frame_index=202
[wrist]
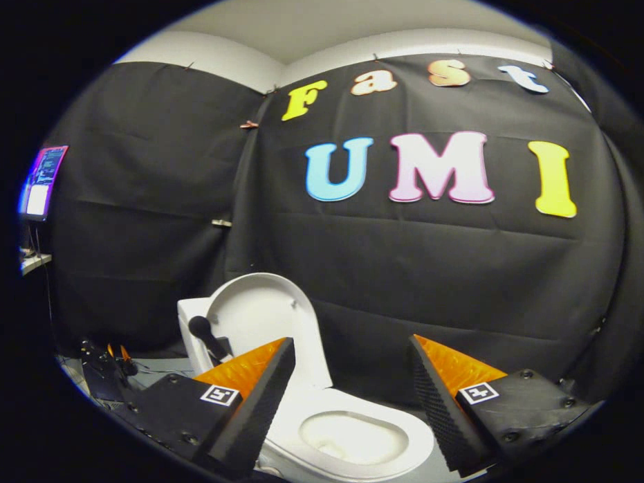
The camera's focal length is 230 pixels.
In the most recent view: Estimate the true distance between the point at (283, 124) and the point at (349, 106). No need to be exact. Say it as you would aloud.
forty-eight centimetres
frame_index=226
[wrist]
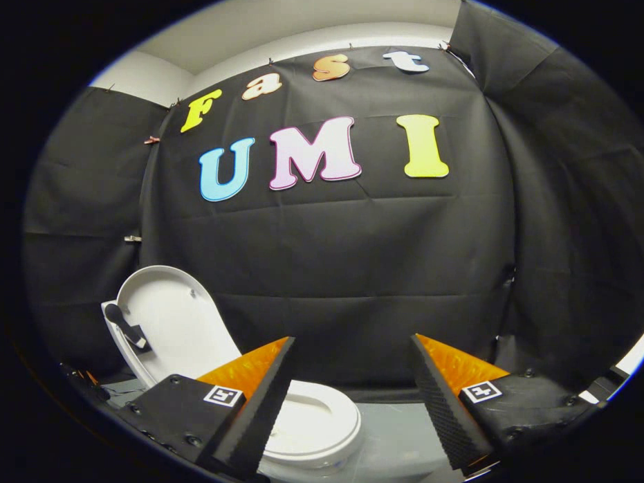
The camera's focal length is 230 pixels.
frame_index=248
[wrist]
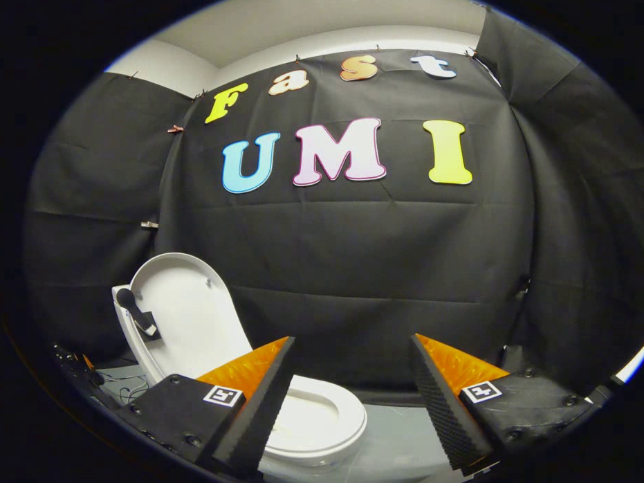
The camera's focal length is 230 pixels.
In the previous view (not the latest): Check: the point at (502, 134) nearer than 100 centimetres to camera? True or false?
true
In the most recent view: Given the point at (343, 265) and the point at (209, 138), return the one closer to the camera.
the point at (343, 265)
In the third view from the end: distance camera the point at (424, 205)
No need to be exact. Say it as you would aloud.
sixty-seven centimetres
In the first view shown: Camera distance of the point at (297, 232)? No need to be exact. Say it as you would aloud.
ninety-eight centimetres
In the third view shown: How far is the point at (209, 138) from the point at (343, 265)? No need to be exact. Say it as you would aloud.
one hundred sixteen centimetres
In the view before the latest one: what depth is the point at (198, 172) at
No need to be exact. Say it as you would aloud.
ninety-eight centimetres
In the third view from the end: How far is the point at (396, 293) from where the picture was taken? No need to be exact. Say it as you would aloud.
sixty-eight centimetres
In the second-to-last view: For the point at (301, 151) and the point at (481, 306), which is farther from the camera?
the point at (301, 151)
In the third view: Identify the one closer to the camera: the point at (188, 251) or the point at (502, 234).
the point at (502, 234)
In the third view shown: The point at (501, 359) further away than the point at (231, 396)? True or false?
true
